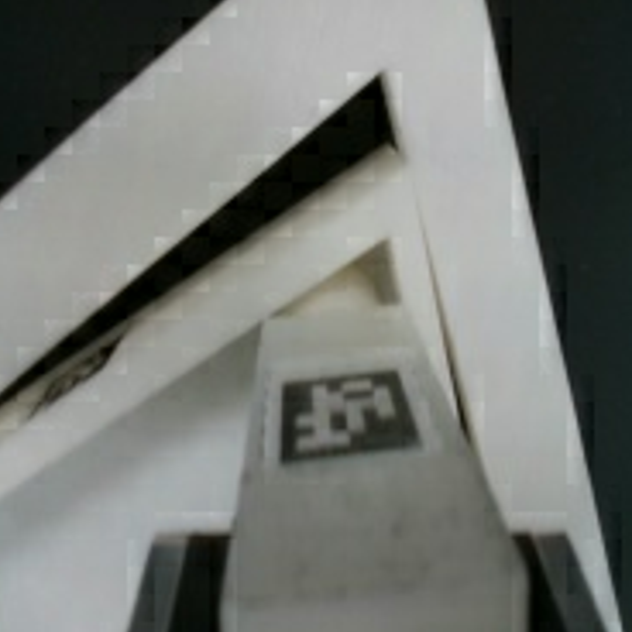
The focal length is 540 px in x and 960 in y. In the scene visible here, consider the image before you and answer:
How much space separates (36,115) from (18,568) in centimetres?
7.2

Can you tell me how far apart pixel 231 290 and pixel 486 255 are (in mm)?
53

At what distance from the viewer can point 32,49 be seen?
13.6 cm

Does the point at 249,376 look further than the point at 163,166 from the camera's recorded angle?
Yes

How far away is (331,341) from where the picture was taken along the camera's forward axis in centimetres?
10.8

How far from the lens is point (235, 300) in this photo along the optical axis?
11.5cm

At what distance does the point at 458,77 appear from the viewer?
0.11 meters

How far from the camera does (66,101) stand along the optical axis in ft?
0.45

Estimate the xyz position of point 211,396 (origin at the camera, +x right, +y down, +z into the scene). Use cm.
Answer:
(-2.8, 1.2, 14.6)

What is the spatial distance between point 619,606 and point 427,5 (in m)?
0.11

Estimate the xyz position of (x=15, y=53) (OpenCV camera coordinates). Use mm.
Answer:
(-75, -37, 136)

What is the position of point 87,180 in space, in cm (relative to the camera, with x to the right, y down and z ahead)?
(-4.7, -1.6, 11.3)

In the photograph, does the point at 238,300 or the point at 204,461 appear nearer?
the point at 238,300

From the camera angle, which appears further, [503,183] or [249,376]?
[249,376]

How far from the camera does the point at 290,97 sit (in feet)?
0.36

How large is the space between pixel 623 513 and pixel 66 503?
0.15 m

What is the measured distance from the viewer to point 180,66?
0.11m

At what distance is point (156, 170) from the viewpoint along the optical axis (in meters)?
0.11

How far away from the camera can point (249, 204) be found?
13.6cm

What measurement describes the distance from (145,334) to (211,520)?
0.04m
